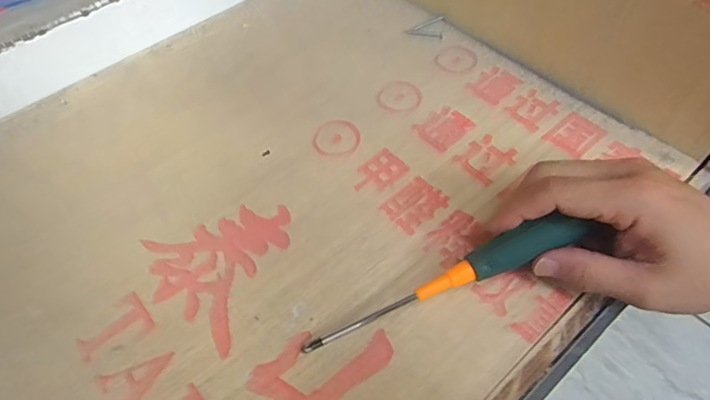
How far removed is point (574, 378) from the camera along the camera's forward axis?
5.090 feet

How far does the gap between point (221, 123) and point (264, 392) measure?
0.218m

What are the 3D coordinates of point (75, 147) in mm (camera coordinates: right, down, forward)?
(-223, -42, 378)

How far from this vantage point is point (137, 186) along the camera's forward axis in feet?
1.171

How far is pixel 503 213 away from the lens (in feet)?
0.909

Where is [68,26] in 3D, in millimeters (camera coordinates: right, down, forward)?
(-234, -141, 387)

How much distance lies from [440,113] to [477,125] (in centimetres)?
3.1

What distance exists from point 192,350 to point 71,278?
101 mm

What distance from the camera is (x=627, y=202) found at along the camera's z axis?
0.808 feet

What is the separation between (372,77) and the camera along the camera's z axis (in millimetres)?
407

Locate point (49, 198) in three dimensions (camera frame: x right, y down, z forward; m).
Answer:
(-0.225, -0.001, 0.350)

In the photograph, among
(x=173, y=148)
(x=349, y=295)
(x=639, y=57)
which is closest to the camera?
(x=349, y=295)

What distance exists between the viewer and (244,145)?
1.215ft

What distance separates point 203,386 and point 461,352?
14.8cm

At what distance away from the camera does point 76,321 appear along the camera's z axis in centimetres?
29.0

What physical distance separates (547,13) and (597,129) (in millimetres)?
98

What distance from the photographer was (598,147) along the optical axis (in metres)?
0.353

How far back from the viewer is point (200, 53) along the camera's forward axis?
430mm

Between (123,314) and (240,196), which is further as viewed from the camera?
(240,196)

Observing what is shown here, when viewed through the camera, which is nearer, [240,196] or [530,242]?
[530,242]

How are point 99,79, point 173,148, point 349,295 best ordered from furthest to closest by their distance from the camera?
point 99,79, point 173,148, point 349,295

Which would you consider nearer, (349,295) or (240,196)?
(349,295)

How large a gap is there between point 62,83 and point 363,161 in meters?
0.274
